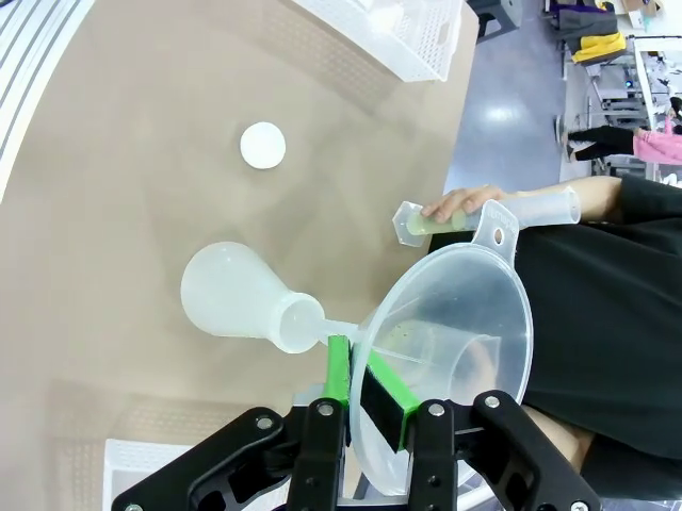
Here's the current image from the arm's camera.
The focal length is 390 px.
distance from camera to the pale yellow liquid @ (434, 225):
19.1 in
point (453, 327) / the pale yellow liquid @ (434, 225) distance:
11.6 in
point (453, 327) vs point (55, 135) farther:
point (55, 135)
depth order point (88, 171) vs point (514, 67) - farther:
point (514, 67)
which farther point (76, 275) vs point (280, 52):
point (280, 52)
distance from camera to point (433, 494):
3.1 in
